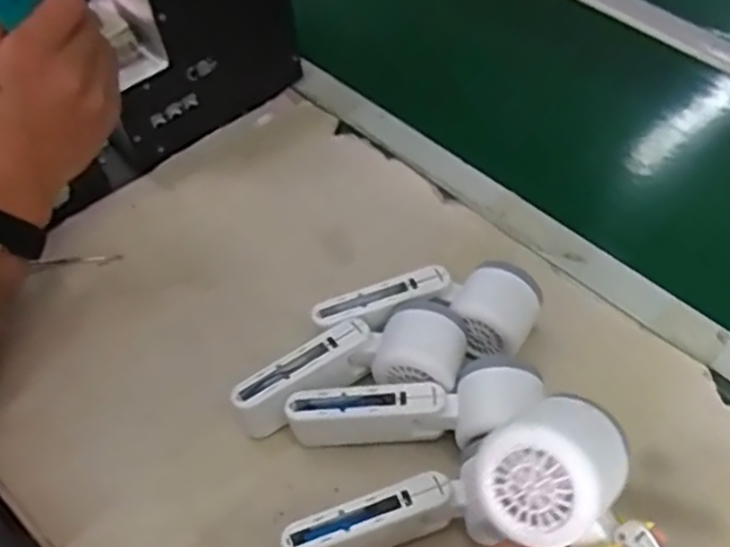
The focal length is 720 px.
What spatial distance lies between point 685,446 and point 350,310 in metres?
0.25

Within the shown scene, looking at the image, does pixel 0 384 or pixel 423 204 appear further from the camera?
pixel 423 204

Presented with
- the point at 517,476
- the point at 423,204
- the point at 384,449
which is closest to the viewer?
the point at 517,476

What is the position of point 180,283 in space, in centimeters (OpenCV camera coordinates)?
(-13.9, 1.2, 57.9)

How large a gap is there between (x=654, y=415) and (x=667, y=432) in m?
0.01

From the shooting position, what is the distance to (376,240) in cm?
60.2

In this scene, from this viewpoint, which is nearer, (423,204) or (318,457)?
(318,457)

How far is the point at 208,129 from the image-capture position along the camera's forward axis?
0.68 m

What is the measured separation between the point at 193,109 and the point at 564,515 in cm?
49.0

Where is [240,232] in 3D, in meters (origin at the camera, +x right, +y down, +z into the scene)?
(-0.097, -0.028, 0.606)

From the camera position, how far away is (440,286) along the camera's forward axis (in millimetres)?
520

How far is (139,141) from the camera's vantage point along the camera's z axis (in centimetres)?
63.7

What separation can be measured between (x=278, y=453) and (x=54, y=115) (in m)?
0.26

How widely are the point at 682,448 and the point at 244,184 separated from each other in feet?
1.35

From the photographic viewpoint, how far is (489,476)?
30.4 cm

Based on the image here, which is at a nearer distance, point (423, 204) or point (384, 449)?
point (384, 449)

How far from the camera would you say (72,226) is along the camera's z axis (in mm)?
619

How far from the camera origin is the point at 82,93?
19.83 inches

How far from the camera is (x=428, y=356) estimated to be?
0.47 metres

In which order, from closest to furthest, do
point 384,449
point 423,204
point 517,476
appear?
point 517,476 → point 384,449 → point 423,204

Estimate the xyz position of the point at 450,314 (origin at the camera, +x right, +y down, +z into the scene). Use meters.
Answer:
(0.063, 0.032, 0.503)

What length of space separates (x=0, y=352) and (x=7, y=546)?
20.5 centimetres

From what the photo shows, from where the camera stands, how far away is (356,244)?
1.969 ft
